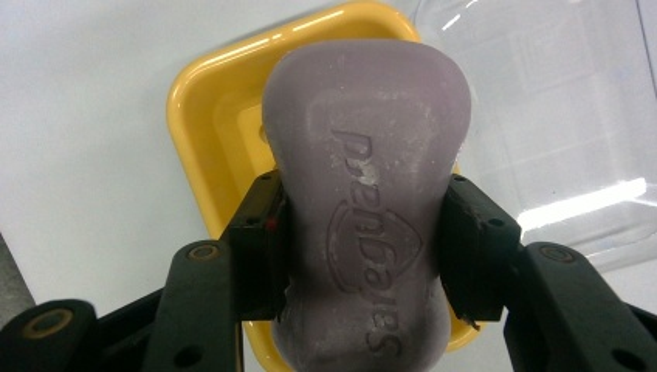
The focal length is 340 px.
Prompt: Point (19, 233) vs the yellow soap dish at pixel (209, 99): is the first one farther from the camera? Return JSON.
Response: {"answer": true}

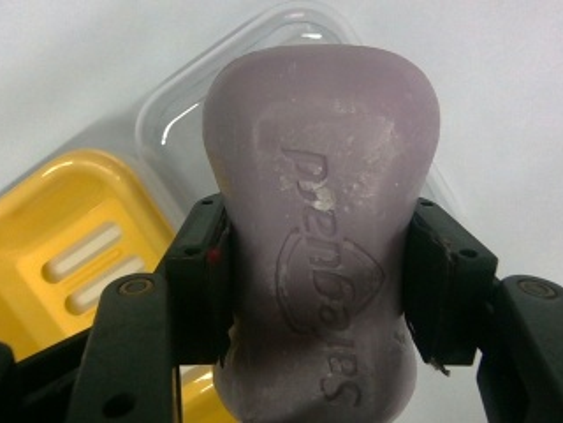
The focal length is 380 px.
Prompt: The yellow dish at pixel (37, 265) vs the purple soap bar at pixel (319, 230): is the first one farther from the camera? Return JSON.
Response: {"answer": true}

